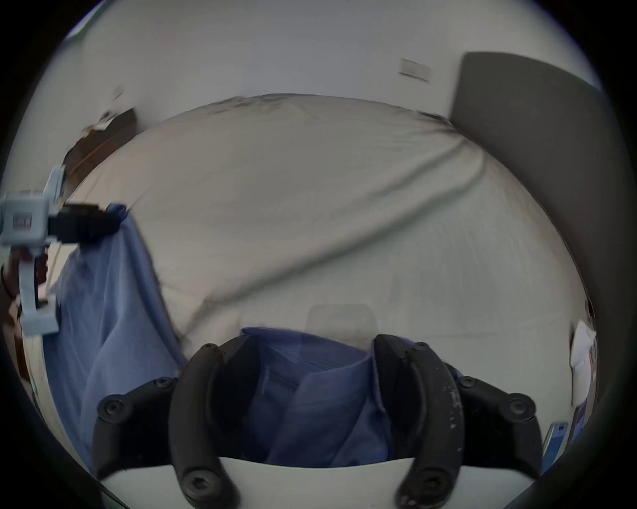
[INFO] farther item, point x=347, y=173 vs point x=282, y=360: Point x=347, y=173
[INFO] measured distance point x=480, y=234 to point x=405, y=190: 11.0 cm
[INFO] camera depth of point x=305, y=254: 14.1 cm
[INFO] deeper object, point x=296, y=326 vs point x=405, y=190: Point x=405, y=190
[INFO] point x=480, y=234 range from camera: 17.0 cm
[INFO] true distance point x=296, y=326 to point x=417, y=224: 14.7 cm
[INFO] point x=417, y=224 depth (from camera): 16.9 cm
